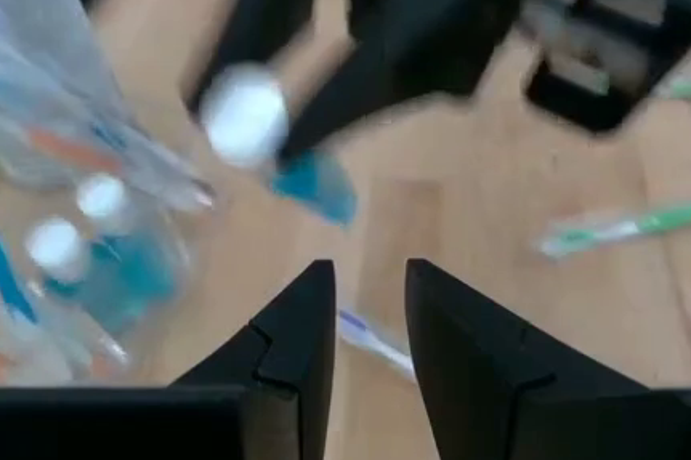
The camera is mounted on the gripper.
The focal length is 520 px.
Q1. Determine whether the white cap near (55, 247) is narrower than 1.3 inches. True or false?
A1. true

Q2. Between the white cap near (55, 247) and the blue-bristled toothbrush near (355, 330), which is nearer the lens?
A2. white cap

